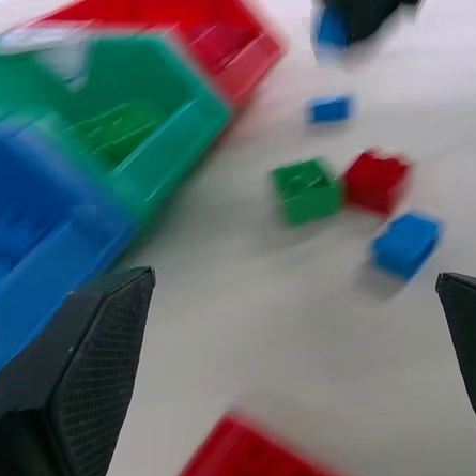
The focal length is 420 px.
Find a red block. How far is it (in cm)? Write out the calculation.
Location: (375, 181)
Opposite edges: (346, 171), (404, 190)
Apparent size = sqrt((404 - 346)^2 + (190 - 171)^2) = 61 px
True size: about 3.4 cm
Depth = focal length * true size / apparent size = 420 * 3.4 / 61 = 23.4 cm
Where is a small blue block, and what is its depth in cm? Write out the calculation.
Location: (407, 245)
Opposite edges: (387, 228), (426, 258)
Apparent size = sqrt((426 - 387)^2 + (258 - 228)^2) = 49 px
True size: about 2.4 cm
Depth = focal length * true size / apparent size = 420 * 2.4 / 49 = 20.6 cm
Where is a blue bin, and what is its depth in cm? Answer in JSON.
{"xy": [21, 230], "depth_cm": 21.1}
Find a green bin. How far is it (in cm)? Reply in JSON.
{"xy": [142, 120], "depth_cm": 26.2}
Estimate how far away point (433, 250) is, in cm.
20.7
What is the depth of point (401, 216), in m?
0.219
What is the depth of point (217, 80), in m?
0.294
